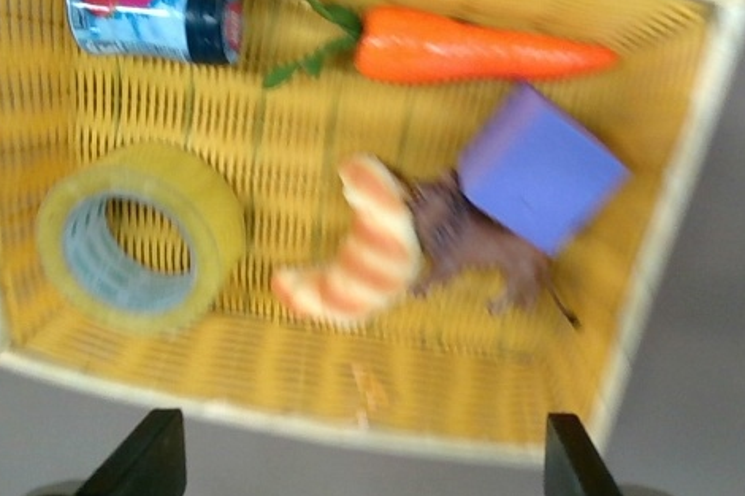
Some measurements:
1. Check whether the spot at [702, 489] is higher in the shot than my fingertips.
No.
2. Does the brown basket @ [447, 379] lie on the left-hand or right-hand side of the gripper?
The answer is right.
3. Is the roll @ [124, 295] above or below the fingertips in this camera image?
In the camera image, the roll @ [124, 295] is above the fingertips.
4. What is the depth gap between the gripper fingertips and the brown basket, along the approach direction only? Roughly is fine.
Something like 10 inches.
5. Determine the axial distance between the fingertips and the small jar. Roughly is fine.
About 6 inches along the axis.
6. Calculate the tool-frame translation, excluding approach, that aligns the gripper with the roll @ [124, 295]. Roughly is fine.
It's 7 inches left and 1 inch down.
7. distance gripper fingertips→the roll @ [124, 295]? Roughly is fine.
Close to 11 inches.
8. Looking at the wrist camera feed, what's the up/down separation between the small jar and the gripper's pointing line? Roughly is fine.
It's 5 inches up.
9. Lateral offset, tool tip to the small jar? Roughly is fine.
That's 4 inches left.
